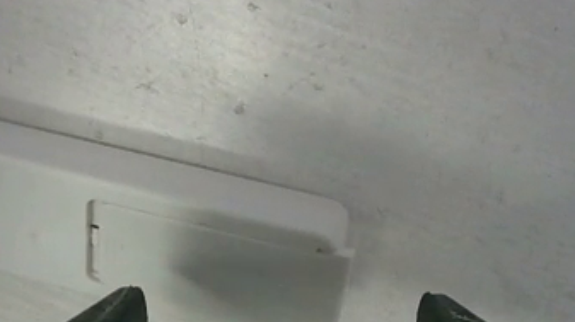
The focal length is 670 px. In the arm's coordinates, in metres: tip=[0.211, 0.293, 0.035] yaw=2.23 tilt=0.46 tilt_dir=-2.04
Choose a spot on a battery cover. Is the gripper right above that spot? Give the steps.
Battery cover: at (219, 261)
Spot straight below the gripper: (288, 281)
Gap right in the picture ≈ -0.017 m
Gap up in the picture ≈ 0.003 m
Picture right, in the arm's axes = (cos(yaw), sin(yaw)) = (cos(2.23), sin(2.23)) = (-0.612, 0.790)
Picture up, in the arm's axes = (-sin(yaw), cos(yaw)) = (-0.790, -0.612)
Move = gap right × picture right + gap up × picture up = -0.017 × (-0.612, 0.790) + 0.003 × (-0.790, -0.612) = (0.008, -0.015) m
Goal = tip + move = (0.211, 0.293) + (0.008, -0.015) = (0.219, 0.278) m
Length of the move = √(0.008² + (-0.015)²) = 0.017 m
Lined up (within 0.02 m)? 0.017 < 0.02, so yes
